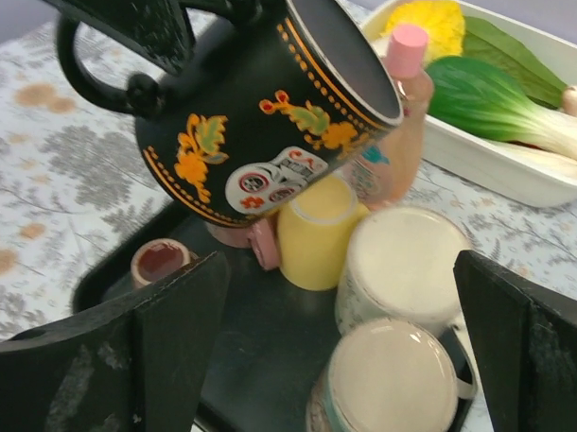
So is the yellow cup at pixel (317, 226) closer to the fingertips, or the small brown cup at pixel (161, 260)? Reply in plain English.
When the yellow cup at pixel (317, 226) and the small brown cup at pixel (161, 260) are compared by distance to the fingertips, the closer is the yellow cup.
